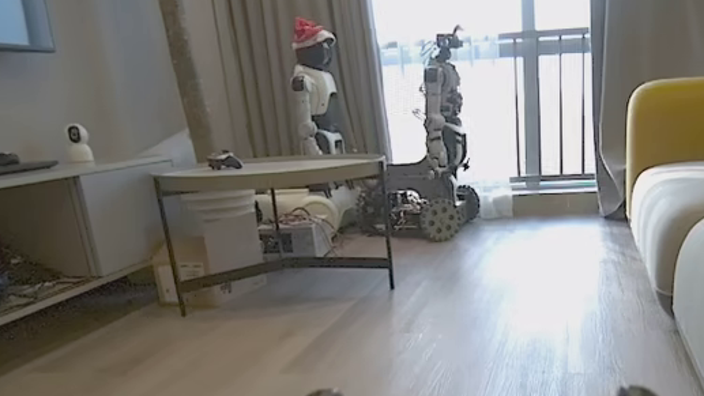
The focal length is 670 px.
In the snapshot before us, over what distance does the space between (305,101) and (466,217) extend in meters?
0.992

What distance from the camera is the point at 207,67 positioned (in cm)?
350.3

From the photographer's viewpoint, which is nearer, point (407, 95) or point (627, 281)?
point (627, 281)

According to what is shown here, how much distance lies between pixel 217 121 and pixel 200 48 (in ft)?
1.144

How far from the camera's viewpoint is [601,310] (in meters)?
1.900

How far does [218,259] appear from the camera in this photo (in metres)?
2.445

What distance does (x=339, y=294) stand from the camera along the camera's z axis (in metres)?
2.426

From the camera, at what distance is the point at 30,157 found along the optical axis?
259.5cm

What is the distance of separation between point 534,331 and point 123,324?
137.2cm

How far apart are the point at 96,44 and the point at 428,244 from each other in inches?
62.29

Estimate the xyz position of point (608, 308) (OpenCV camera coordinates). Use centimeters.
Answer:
(76.3, 32.5, 191.8)

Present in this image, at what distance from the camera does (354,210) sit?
3.747 metres

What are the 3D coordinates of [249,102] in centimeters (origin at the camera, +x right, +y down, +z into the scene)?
(-52.7, -49.3, 390.7)

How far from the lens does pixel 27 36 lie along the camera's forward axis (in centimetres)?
258.1

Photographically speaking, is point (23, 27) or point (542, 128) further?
point (542, 128)

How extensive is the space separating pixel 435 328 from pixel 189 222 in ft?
3.181

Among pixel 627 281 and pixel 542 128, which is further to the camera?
pixel 542 128

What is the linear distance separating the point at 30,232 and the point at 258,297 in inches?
28.55

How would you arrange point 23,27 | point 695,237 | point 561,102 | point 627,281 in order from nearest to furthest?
1. point 695,237
2. point 627,281
3. point 23,27
4. point 561,102

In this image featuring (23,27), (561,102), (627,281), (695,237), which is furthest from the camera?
(561,102)

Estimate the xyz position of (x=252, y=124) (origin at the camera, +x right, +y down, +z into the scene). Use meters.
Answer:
(-0.517, -0.379, 3.908)

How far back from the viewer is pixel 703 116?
8.534 feet

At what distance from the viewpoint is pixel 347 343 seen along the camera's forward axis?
187.9 centimetres
